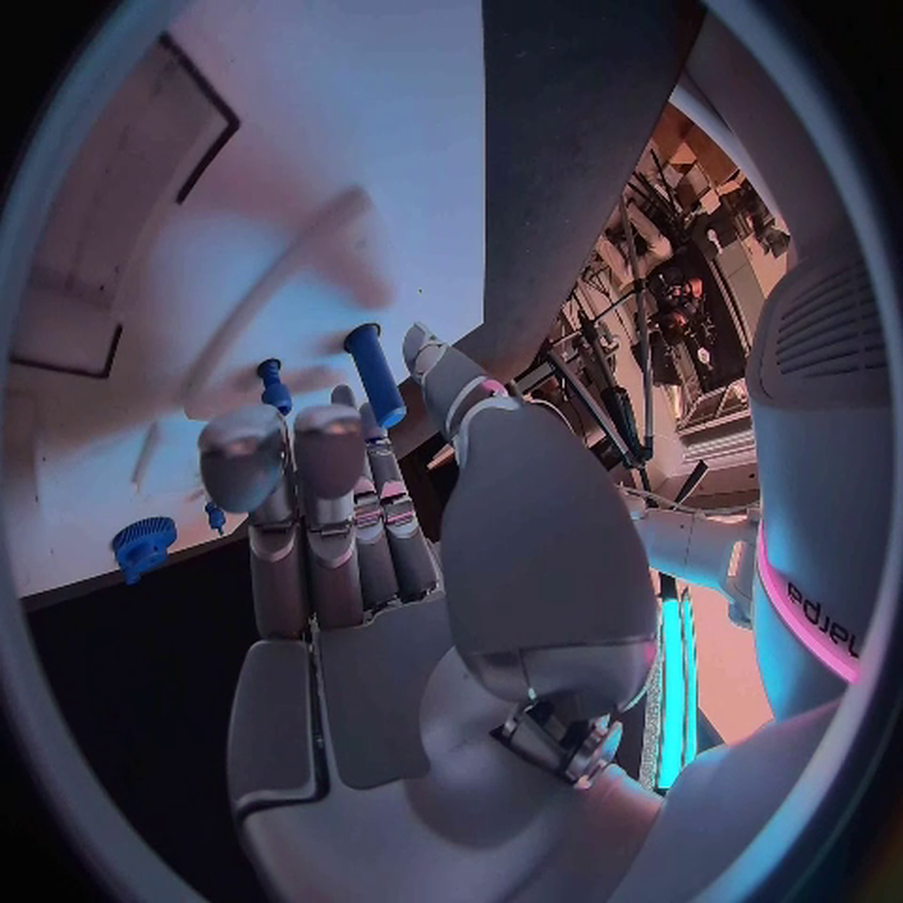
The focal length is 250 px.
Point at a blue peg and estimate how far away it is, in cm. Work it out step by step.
Location: (377, 373)
Edges: (358, 327), (391, 425)
Span in the image = sqrt((391 - 358)**2 + (425 - 327)**2) = 103 px
Physical span ~ 4.6 cm
Distance from the camera = focal length * physical span / span in the image = 250 * 4.6 / 103 = 11.2 cm
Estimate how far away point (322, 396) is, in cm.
15.6
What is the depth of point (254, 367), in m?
0.094
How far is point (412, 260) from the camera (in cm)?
11.0
